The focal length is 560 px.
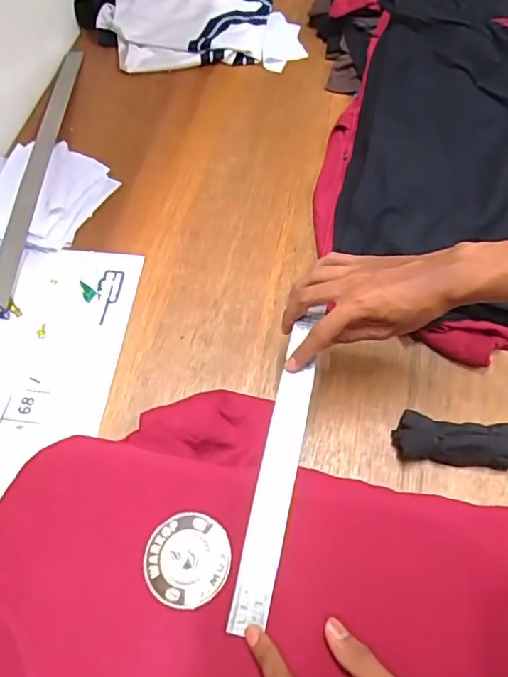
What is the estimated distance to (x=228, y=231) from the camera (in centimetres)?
73.8

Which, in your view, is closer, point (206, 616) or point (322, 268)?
point (206, 616)

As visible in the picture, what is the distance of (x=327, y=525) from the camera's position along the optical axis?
46.4 cm

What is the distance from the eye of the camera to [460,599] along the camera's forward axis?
17.32 inches

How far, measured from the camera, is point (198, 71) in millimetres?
884

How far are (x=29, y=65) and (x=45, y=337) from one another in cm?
49.2

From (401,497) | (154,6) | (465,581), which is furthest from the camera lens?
(154,6)

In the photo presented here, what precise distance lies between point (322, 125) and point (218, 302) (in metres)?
0.354

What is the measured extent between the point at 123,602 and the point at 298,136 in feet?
2.153

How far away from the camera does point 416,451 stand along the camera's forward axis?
580 millimetres

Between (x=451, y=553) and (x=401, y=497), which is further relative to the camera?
(x=401, y=497)

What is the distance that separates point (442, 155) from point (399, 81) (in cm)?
13.7

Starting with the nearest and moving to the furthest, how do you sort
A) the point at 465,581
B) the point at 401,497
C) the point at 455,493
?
the point at 465,581 < the point at 401,497 < the point at 455,493

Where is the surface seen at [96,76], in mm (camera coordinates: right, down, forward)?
(-258, -432, 886)

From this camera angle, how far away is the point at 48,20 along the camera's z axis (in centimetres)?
88.2

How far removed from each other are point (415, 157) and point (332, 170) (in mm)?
119

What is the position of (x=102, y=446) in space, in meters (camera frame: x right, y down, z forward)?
(-0.135, 0.094, 0.515)

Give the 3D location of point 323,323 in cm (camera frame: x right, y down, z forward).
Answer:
(6.3, -1.4, 50.1)

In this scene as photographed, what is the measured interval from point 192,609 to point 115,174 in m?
0.566

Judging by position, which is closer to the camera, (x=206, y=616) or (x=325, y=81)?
(x=206, y=616)

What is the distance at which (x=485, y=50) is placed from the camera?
796mm

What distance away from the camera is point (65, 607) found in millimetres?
444

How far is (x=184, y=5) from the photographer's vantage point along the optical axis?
95.3 cm
